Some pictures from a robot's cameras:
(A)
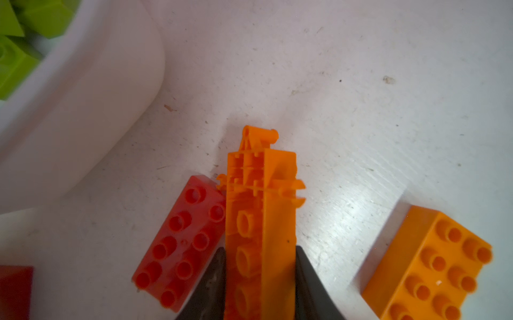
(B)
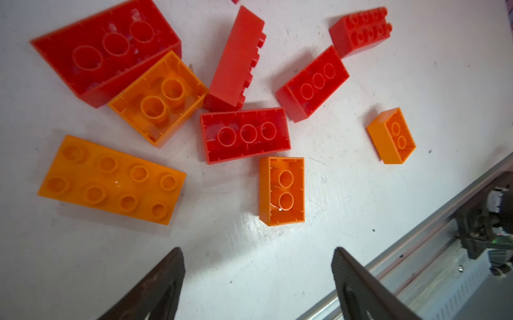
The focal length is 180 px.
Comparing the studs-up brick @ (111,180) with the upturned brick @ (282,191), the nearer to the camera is the studs-up brick.
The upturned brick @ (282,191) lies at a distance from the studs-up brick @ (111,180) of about 11.1 cm.
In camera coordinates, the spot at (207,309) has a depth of 13.5 cm.
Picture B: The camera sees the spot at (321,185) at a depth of 17.8 cm.
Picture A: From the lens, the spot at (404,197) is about 11.7 cm away.
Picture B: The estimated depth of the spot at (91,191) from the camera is 9.7 cm.
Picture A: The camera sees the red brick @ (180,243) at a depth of 9.9 cm.
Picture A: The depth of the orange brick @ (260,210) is 7.6 cm.
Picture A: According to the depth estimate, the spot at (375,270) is 11.4 cm from the camera.
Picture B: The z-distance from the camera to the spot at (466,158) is 28.3 cm.
